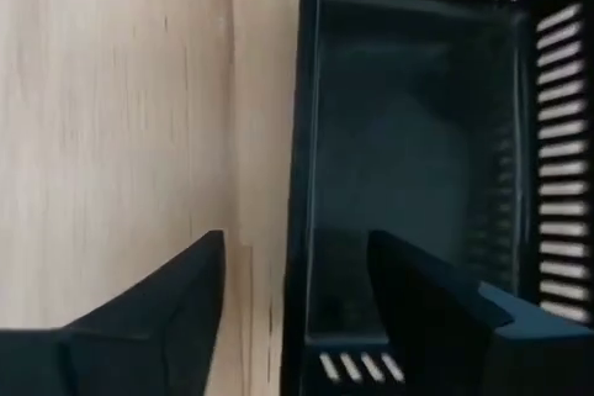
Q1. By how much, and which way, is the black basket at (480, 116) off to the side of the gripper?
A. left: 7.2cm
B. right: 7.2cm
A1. B

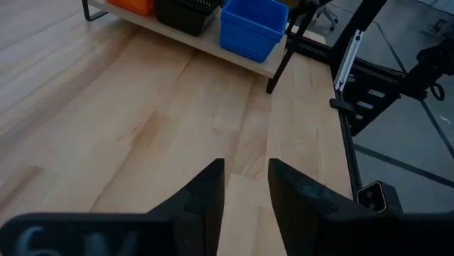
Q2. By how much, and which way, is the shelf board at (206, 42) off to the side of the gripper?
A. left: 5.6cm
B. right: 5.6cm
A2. A

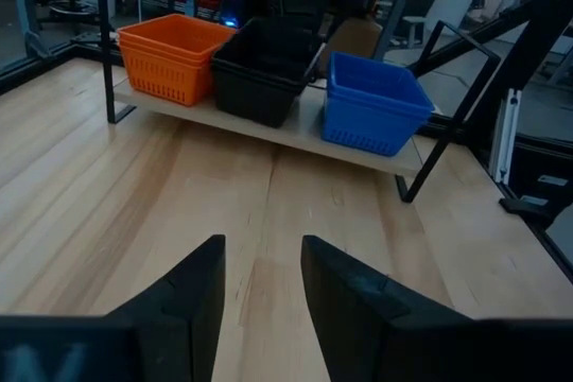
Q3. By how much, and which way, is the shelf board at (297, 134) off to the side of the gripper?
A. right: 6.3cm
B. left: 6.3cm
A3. A

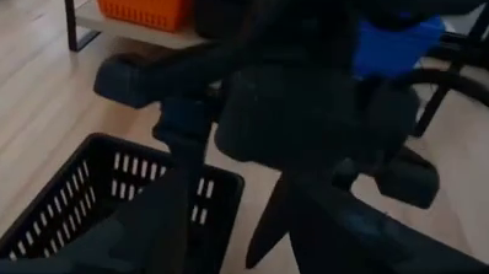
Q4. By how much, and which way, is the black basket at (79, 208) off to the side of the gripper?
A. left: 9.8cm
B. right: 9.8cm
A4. A

